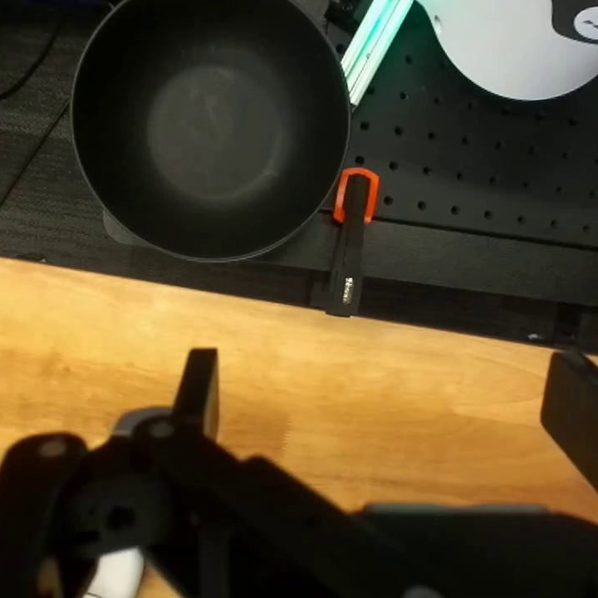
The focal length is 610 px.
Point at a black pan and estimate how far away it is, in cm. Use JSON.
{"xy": [211, 98], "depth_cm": 48.9}
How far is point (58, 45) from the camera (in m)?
1.403
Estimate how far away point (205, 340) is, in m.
0.533
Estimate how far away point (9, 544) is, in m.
0.085
